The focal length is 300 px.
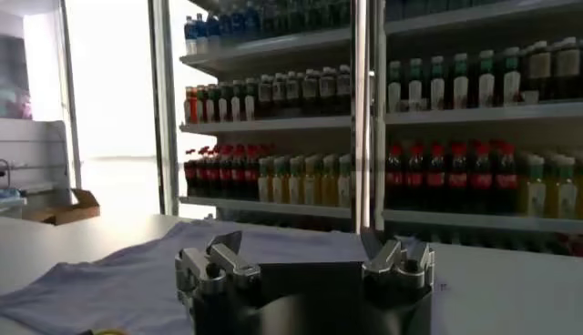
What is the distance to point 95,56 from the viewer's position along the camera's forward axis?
6.787 ft

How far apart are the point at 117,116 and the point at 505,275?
2270mm

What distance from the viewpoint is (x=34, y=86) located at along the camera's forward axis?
2.25 m

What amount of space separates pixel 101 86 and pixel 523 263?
244.4 cm

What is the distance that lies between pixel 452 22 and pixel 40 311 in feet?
2.44

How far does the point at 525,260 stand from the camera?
1.314 ft

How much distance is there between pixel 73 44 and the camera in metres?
2.14

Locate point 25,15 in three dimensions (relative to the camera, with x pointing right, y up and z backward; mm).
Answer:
(-1942, 1120, -2174)

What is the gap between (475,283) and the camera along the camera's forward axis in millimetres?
350

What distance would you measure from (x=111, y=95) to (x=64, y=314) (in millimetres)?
2126

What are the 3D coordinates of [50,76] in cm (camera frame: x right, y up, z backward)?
(-179.0, 69.6, -219.4)

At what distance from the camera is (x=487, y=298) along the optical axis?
327mm

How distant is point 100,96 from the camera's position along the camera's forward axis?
207.7cm

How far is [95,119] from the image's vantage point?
2.12m

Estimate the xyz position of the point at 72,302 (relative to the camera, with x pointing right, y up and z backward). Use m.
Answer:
(-0.224, -0.132, -0.302)

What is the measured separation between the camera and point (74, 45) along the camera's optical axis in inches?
84.22

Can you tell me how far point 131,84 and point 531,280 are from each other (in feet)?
7.20

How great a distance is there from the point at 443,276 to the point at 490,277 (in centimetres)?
5.9
